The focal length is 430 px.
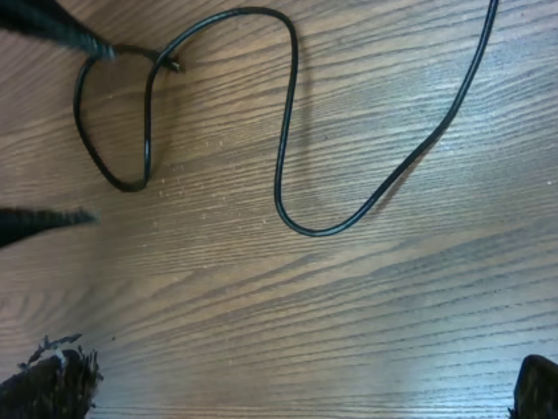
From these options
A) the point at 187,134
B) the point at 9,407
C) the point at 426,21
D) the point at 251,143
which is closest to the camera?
the point at 9,407

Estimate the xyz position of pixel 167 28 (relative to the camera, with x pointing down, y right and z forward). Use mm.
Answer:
(-144, -88, 351)

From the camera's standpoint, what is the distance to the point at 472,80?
26.2 cm

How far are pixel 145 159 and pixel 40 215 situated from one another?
5.86 inches

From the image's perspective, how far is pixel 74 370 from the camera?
0.289ft

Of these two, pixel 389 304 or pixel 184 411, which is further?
pixel 184 411

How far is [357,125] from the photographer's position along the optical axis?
0.295 m

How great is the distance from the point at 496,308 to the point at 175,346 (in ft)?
0.872

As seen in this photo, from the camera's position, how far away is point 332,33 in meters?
0.296

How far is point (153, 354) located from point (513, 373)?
0.978 ft

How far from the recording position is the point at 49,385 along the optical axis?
8.0cm

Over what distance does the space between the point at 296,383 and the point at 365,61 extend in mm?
247

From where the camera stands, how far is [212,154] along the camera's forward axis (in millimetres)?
346

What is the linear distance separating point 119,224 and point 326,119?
212 millimetres

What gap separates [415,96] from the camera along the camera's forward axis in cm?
27.7

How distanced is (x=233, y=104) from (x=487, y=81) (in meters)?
0.179

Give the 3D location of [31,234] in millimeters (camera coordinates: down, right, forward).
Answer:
(12, -123, 222)

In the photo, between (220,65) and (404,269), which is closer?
(404,269)

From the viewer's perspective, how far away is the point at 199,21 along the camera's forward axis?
1.098 ft

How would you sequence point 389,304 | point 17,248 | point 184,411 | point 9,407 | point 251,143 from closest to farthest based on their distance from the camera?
point 9,407, point 389,304, point 251,143, point 184,411, point 17,248

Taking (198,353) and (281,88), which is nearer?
(281,88)

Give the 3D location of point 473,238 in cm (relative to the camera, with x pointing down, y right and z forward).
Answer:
(1.9, 12.7, 27.1)

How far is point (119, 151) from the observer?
385 mm
